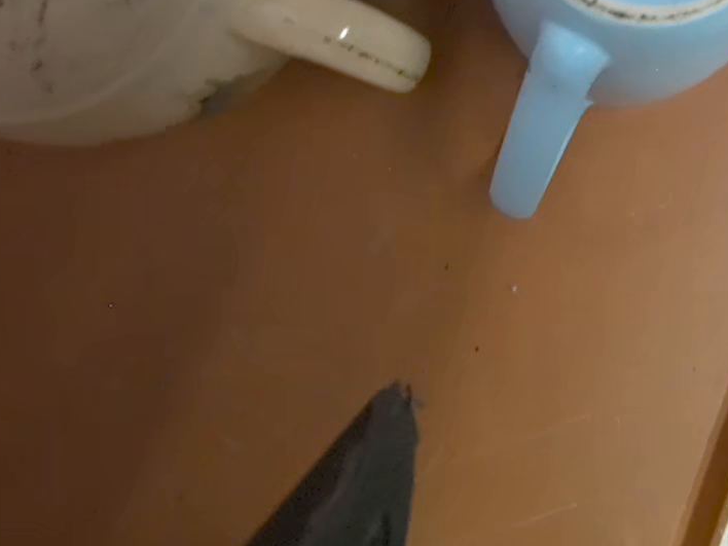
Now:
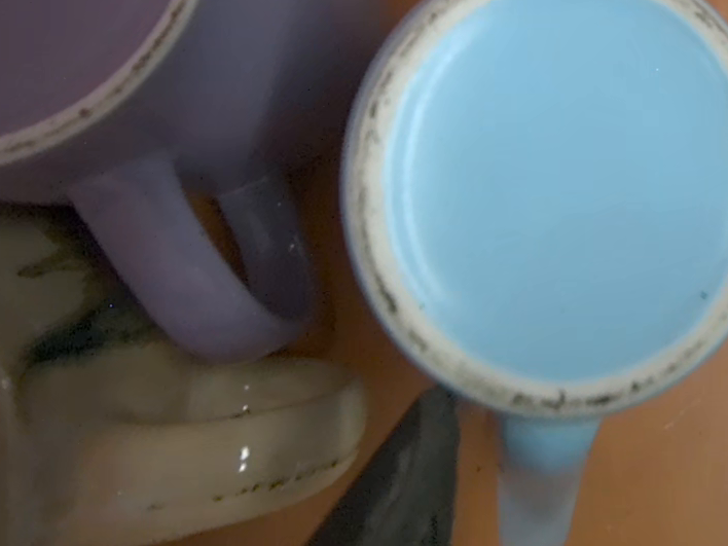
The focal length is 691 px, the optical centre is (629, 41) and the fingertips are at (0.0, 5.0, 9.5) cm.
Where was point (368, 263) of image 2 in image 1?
out of view
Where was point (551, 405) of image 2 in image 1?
[586, 2]
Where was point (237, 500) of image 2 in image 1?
[336, 49]
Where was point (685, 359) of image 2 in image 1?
[681, 15]
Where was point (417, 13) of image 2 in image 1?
out of view
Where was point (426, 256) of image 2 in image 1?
out of view
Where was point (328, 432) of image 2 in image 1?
[402, 51]
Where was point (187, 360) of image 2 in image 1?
out of view
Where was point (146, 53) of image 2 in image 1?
out of view
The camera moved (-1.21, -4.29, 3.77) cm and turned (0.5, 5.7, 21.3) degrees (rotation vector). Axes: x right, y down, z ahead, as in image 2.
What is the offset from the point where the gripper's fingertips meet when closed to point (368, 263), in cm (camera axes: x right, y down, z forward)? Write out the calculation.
In image 1: out of view, so can't triangulate
Estimated depth ~ 8.7 cm
Right of the camera ~ -3.3 cm
Down from the camera ~ 2.6 cm
Offset = (right, down, depth) - fingertips = (-3.3, 2.6, 8.7) - (0.0, 5.0, 9.5) = (-3.3, -2.4, -0.8) cm
Between the fingers? no
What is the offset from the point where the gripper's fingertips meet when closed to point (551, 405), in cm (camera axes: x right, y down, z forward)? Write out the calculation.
In image 1: (586, 2)
Lens distortion: small
Corrected for the turn = (586, 2) rotated by (-0.5, -5.7, -21.3) degrees = (508, 39)
Parallax in y = 39 - 405 = -366 px
Pixels from centre = 39 - 41 = -2 px
Depth = (focal length * move down - pixels from centre * move ahead) / parallax = (691 * (-4.29) - (-2) * 3.77) / (-366) = (-2964.39 - (-7.54)) / (-366) = -2956.85 / (-366) = 8.1 cm
Right of the camera ~ -0.9 cm
Down from the camera ~ 4.0 cm
Offset = (right, down, depth) - fingertips = (-0.9, 4.0, 8.1) - (0.0, 5.0, 9.5) = (-0.9, -1.0, -1.4) cm
Between the fingers? maybe
